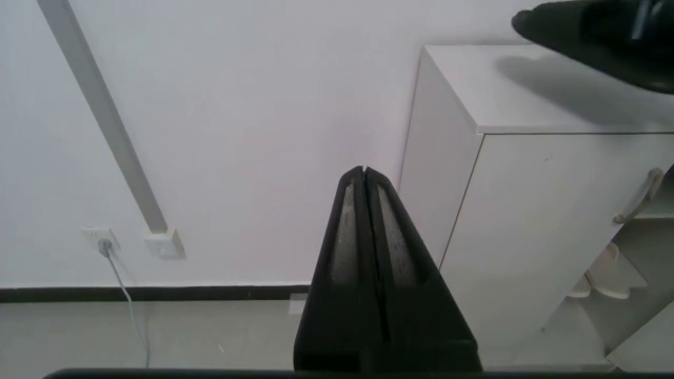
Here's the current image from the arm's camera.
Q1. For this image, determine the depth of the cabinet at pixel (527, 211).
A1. 45 cm

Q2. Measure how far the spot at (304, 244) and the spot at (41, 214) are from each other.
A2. 64 cm

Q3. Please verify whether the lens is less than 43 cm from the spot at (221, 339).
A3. no

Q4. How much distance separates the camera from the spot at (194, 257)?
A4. 95 cm

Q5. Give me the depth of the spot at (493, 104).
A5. 40 cm

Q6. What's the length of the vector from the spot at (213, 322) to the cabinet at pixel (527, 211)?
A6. 92 cm

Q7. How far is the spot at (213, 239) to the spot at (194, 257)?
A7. 10 cm

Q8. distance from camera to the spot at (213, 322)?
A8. 102 cm

